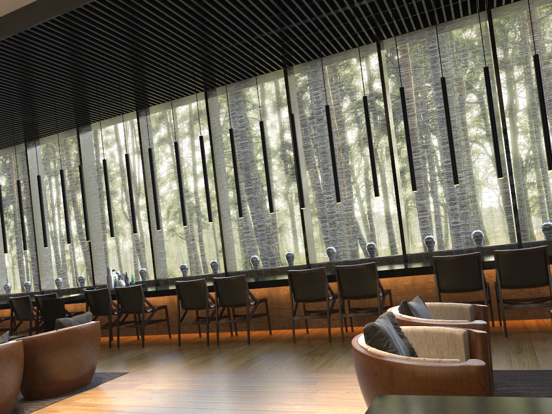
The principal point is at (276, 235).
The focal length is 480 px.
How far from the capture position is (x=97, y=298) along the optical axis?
265 inches

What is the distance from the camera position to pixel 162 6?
5.45 m

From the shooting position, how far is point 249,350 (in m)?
5.34

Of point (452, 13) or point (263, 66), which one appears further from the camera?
point (263, 66)

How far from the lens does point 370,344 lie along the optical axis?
2.19 m

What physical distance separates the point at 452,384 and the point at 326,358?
276 centimetres

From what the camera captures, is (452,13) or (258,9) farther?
(452,13)

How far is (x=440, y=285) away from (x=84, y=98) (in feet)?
21.0

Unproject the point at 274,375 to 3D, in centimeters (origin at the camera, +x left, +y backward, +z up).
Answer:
(1, -411, -121)

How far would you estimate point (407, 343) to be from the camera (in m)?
2.42

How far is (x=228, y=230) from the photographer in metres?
8.17

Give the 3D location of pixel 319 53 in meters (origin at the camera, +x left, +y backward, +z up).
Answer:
(-0.67, -7.33, 2.79)

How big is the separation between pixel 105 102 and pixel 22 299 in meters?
3.55

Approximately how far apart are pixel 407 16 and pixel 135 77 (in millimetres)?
4049

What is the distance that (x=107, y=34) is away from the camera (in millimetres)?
5919

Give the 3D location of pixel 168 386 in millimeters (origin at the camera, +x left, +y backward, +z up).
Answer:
(940, -4172, -1325)

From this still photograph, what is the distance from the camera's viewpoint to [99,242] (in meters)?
9.59

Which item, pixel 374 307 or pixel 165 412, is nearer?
pixel 165 412

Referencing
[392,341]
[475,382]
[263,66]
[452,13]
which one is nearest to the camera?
[475,382]

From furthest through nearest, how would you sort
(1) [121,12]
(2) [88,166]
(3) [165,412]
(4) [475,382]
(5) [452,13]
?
(2) [88,166] > (5) [452,13] > (1) [121,12] > (3) [165,412] > (4) [475,382]

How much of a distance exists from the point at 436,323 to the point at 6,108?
8.04 m

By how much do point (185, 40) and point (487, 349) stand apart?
214 inches

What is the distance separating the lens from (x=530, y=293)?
5194 millimetres
